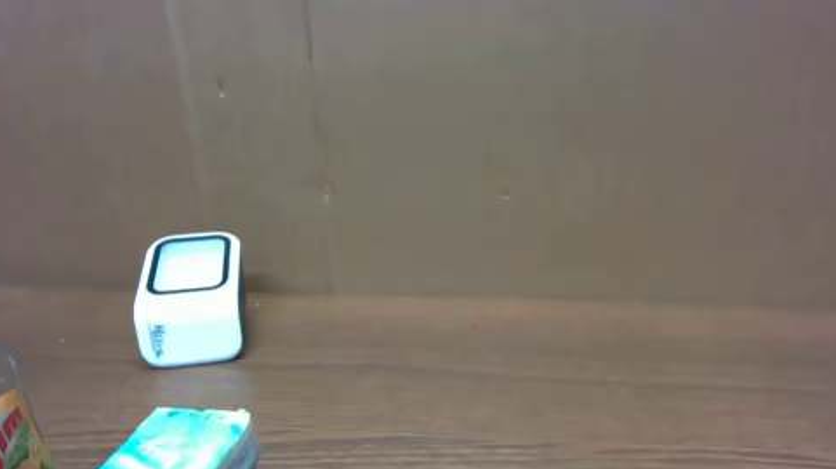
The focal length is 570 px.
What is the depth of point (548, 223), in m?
0.587
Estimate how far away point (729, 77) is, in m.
0.507
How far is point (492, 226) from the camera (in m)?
0.596
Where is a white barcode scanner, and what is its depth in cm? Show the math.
Pixel: (188, 310)
Opposite edges: (136, 300), (244, 300)
Apparent size = 244 - 136 = 108 px
True size ~ 9.3 cm
Distance = focal length * true size / apparent size = 570 * 9.3 / 108 = 49.1 cm
